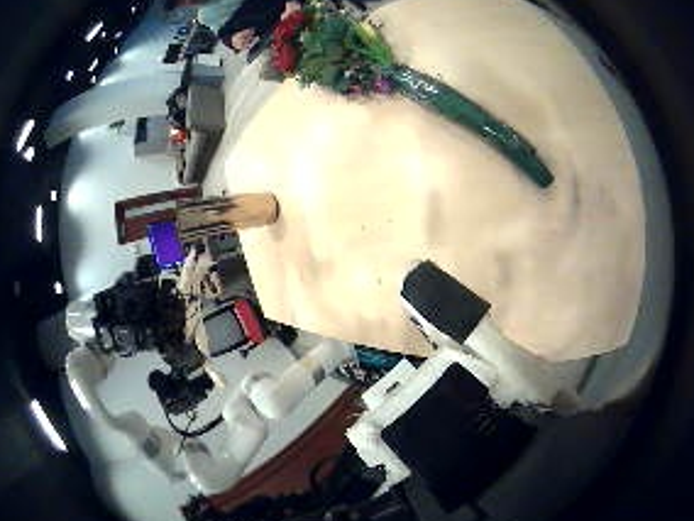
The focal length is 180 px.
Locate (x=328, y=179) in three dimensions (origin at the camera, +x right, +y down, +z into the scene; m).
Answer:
(-0.039, -0.177, 0.386)

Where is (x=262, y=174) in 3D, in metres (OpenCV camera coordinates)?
(-0.269, -0.276, 0.527)

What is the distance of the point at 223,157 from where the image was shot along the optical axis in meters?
2.029

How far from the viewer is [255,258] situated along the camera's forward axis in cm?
69.8

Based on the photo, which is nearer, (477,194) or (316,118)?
(477,194)

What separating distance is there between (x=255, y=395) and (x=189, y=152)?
3327 mm

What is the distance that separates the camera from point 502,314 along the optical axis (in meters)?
0.249

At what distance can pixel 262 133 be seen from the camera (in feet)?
1.562

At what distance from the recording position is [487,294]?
0.851ft

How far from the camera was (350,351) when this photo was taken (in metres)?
0.553

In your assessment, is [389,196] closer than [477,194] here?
No

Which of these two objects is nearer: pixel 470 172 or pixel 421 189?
pixel 470 172

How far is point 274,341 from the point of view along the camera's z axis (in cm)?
224.4

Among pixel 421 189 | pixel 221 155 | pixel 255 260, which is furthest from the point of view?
pixel 221 155

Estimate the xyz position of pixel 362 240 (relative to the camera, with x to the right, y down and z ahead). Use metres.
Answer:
(0.033, -0.040, 0.379)

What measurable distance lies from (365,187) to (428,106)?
0.592 ft

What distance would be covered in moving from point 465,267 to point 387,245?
14.5cm

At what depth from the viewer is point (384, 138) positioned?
289 mm

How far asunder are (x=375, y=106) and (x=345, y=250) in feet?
0.985

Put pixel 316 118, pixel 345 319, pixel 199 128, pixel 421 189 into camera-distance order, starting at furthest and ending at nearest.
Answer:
pixel 199 128
pixel 345 319
pixel 316 118
pixel 421 189

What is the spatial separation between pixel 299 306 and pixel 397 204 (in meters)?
0.452

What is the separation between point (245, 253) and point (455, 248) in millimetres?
780

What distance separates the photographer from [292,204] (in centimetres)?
47.8
